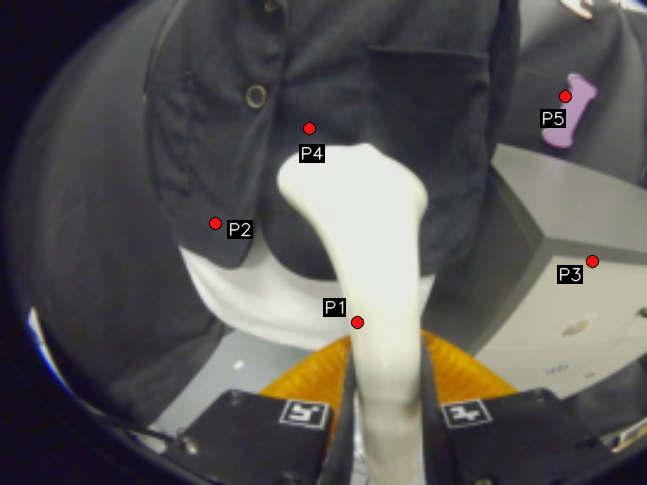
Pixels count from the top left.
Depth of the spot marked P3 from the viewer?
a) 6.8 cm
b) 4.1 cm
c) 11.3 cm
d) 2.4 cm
c
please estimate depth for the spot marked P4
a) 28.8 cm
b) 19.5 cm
b
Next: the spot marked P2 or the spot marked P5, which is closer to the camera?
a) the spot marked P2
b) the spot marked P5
a
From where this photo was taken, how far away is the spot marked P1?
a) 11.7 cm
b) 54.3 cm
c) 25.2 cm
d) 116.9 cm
a
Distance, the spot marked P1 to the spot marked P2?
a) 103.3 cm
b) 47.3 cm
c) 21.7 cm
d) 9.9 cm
c
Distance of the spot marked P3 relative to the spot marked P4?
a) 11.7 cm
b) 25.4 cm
b
